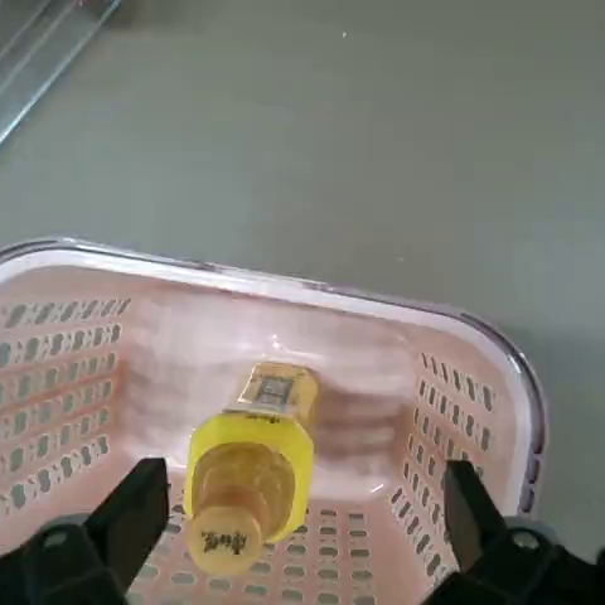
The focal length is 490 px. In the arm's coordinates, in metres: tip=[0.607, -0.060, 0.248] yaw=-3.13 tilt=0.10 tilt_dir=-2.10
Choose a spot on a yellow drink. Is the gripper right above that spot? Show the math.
Yellow drink: at (243, 474)
Spot straight below the gripper: (314, 358)
Error right in the picture ≈ -0.029 m
Error up in the picture ≈ -0.023 m
Picture right, in the arm's axes = (cos(yaw), sin(yaw)) = (cos(-3.13), sin(-3.13)) = (-1.000, -0.012)
Picture up, in the arm's axes = (-sin(yaw), cos(yaw)) = (0.012, -1.000)
Move = error right · picture right + error up · picture up = -0.029 · (-1.000, -0.012) + (-0.023) · (0.012, -1.000) = (0.029, 0.023) m
Target = tip + move = (0.607, -0.060) + (0.029, 0.023) = (0.636, -0.037) m
Length of the move = √(0.029² + 0.023²) = 0.037 m
Lined up (within 0.02 m)? 0.037 ≥ 0.02, so no
